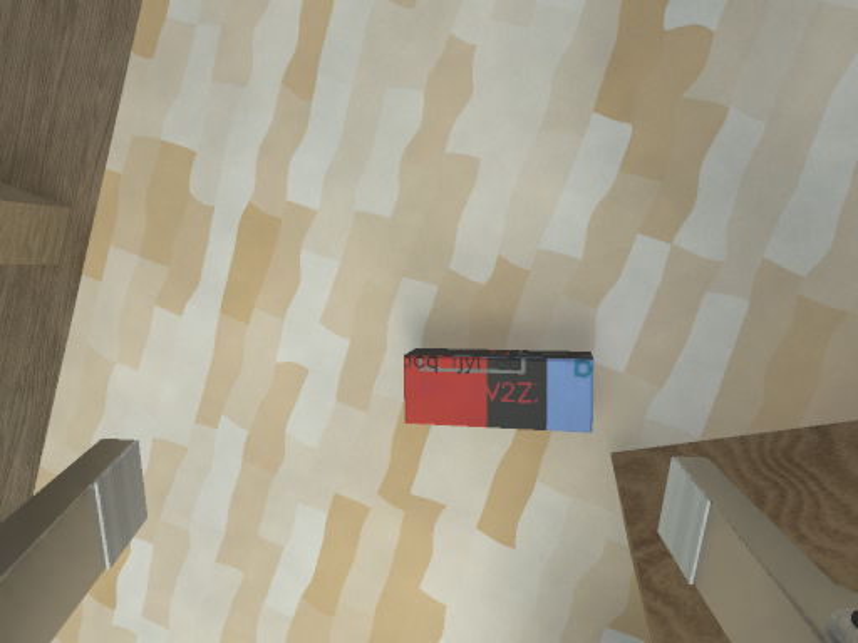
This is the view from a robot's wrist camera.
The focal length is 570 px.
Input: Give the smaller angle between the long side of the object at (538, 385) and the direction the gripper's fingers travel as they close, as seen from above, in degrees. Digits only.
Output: 3
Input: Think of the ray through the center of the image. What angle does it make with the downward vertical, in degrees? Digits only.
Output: 14
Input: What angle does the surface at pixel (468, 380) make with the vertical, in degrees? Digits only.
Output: 90
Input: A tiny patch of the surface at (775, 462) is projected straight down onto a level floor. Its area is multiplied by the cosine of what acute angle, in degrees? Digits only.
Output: 76
